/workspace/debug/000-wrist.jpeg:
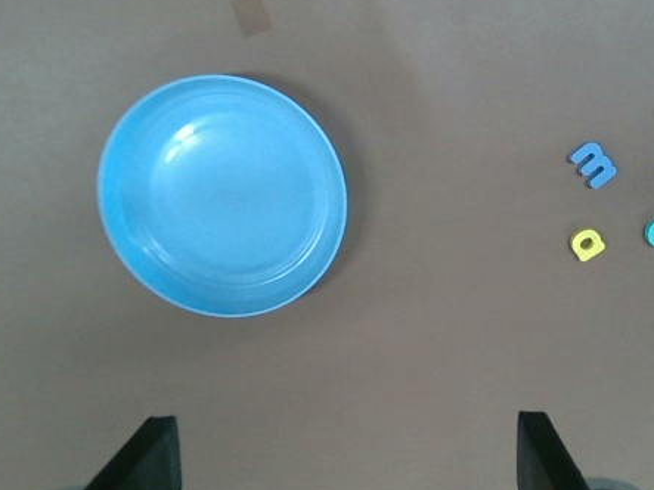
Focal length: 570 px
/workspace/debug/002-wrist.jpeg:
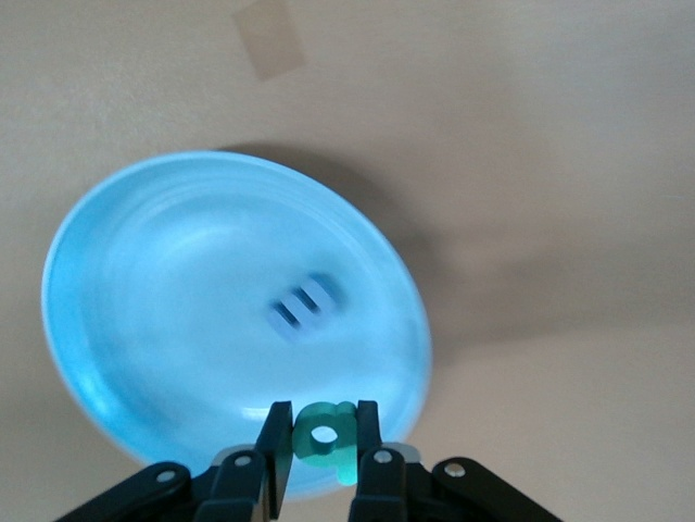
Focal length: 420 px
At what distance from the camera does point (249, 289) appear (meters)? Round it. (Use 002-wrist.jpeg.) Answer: About 0.22 meters
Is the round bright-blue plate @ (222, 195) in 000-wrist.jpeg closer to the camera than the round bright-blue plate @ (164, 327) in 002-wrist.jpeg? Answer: No
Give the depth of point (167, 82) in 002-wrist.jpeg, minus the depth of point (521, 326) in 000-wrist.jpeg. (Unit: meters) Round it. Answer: -0.31 meters
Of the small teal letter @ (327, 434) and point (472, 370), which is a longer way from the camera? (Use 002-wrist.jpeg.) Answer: Point (472, 370)
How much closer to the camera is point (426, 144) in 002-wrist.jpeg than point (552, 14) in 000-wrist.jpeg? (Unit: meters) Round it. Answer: 0.22 meters
